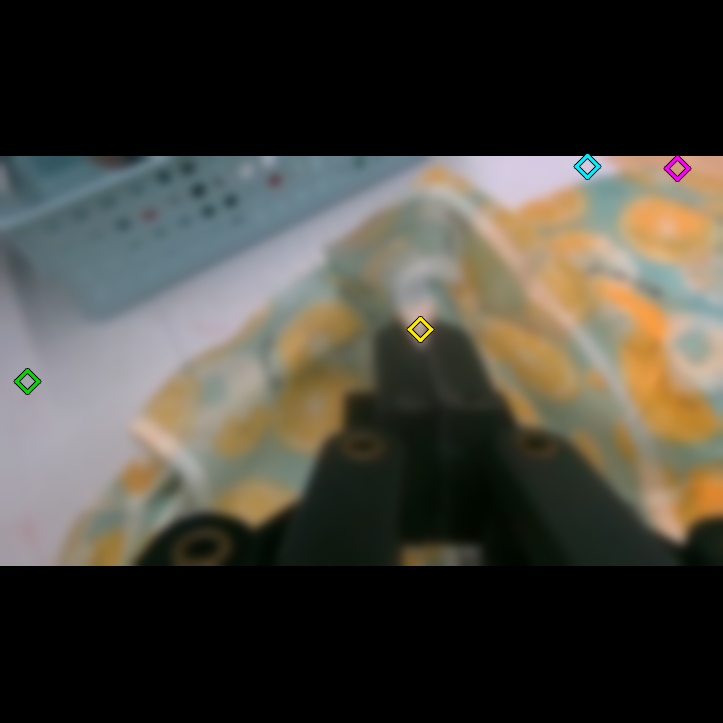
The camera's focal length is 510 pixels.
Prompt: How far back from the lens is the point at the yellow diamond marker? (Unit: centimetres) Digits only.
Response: 11.1

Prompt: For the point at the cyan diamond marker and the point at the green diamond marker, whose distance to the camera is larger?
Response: point at the cyan diamond marker

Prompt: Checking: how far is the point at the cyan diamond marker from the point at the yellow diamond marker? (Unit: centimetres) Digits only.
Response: 30.2

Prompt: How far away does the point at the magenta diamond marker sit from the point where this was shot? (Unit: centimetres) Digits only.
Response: 34.8

